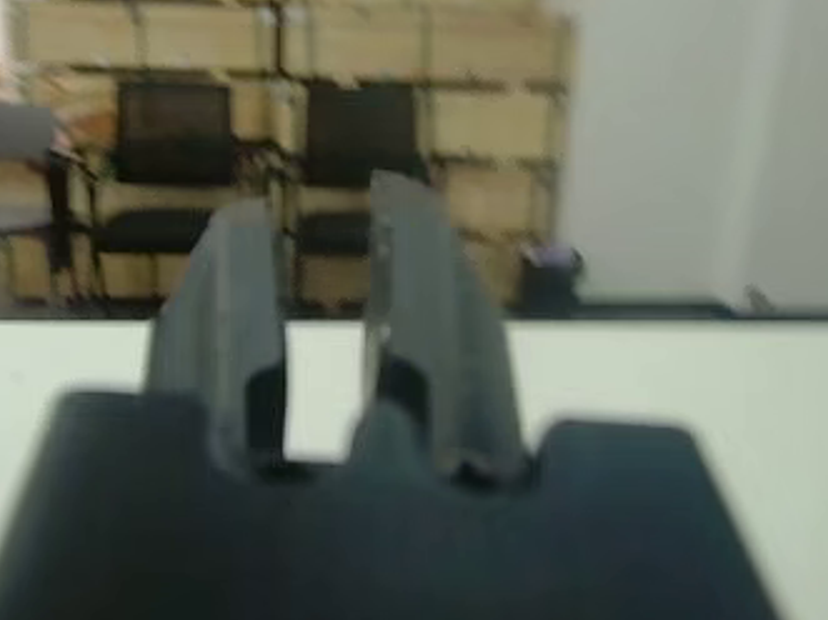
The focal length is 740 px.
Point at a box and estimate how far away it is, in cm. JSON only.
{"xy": [333, 43], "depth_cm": 271.7}
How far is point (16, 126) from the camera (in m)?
2.39
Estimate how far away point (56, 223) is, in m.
2.32
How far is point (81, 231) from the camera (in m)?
2.47
